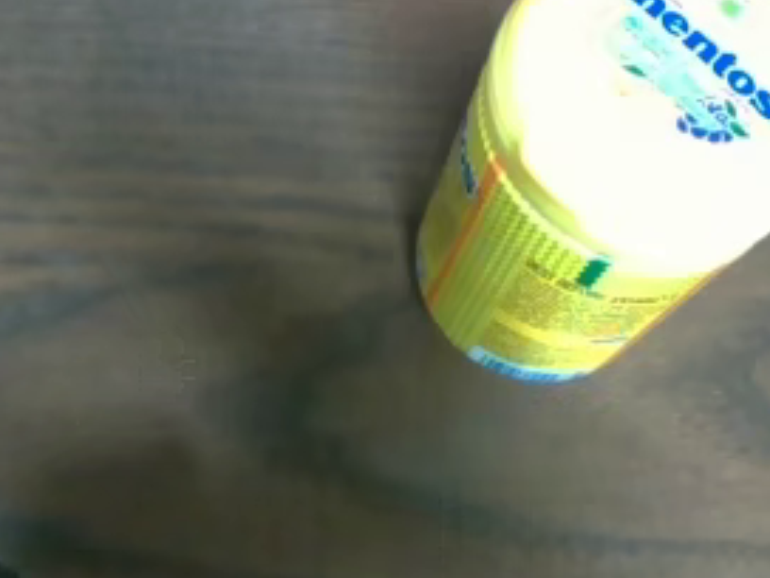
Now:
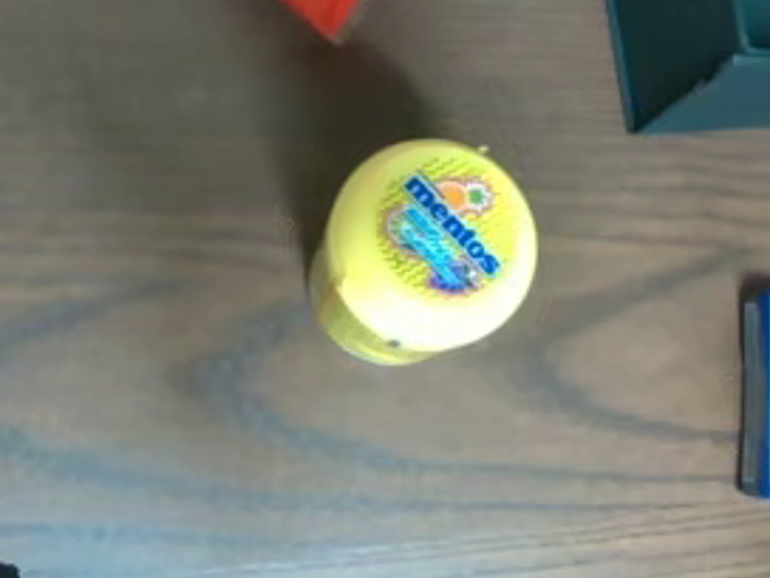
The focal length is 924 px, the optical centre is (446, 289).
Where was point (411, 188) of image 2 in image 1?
out of view
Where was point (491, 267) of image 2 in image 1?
[769, 109]
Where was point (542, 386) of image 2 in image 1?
[756, 422]
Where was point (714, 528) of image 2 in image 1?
out of view
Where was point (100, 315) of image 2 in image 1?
[103, 312]
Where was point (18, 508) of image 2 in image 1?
out of view
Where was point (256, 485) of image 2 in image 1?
[339, 575]
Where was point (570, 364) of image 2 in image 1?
out of view
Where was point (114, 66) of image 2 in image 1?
out of view
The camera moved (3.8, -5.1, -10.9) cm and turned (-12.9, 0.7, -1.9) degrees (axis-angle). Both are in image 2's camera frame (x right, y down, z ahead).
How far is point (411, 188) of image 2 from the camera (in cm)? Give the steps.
Same point in image 1: out of view, so can't triangulate
Depth by eye ≈ 24.0 cm
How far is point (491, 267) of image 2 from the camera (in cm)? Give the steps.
Same point in image 1: (769, 109)
Lens distortion: small
With the camera's turn undone = (769, 109) rotated by (12.9, -0.7, 1.9) degrees = (789, -108)
Shift in y = -108 - 267 = -375 px
Pixels from centre = -108 - 289 = -397 px
Depth = (focal length * move down - pixels from centre * move ahead) / shift = (924 * (-5.1) - (-397) * (-10.9)) / (-375) = (-4712.4 - 4327.3) / (-375) = -9039.7 / (-375) = 24.1 cm
